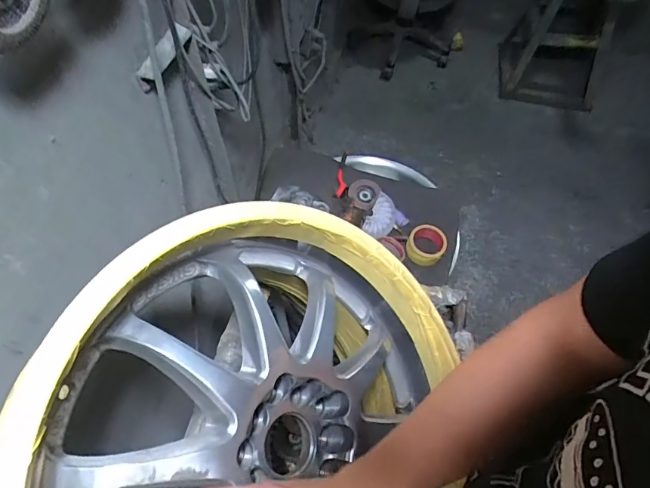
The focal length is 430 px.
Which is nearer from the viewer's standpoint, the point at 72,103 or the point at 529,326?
the point at 529,326

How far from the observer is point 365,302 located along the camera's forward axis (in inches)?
22.28

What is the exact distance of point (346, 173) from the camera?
3.569ft

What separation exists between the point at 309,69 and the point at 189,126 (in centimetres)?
76.6

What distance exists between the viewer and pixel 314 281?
1.667 feet

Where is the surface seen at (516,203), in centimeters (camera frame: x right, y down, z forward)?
(65.7, -13.8, 145.9)

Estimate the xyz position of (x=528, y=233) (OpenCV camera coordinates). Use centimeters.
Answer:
(68.3, -3.7, 143.3)

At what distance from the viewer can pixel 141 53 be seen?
56.7 centimetres

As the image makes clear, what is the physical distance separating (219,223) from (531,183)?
4.331 ft

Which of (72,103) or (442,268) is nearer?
(72,103)

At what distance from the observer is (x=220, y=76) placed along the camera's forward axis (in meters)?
0.719

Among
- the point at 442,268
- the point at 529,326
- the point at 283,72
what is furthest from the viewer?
the point at 283,72

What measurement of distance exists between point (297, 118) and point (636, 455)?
1.320 meters

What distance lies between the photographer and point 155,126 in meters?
0.639

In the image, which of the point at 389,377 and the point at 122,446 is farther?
the point at 122,446

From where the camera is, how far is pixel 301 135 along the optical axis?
1497 millimetres

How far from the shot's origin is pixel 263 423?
0.410m

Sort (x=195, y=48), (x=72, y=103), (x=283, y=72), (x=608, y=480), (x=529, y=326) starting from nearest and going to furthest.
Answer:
(x=608, y=480), (x=529, y=326), (x=72, y=103), (x=195, y=48), (x=283, y=72)

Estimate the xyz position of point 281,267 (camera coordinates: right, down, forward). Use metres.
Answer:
(-0.052, 0.029, 0.515)

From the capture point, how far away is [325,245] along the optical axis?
500 mm

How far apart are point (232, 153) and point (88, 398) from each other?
0.632m

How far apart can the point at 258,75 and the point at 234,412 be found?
1.034 m

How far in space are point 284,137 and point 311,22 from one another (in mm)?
379
